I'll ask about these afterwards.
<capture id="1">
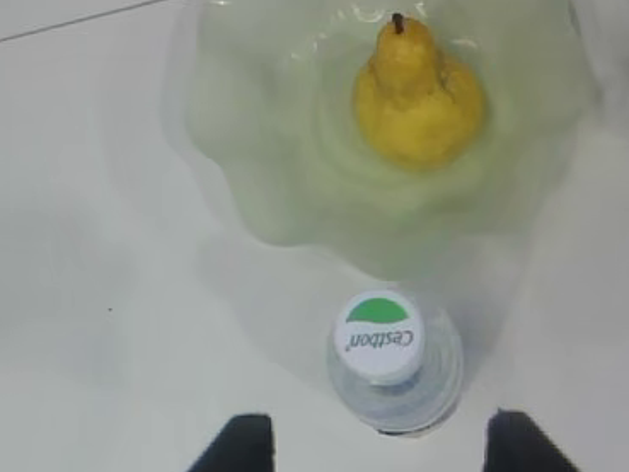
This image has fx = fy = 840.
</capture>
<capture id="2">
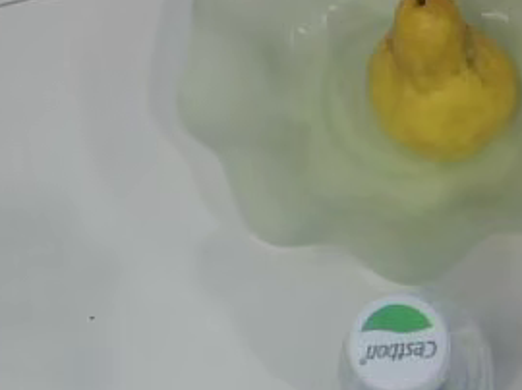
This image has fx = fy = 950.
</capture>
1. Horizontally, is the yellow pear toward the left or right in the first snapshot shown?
Right
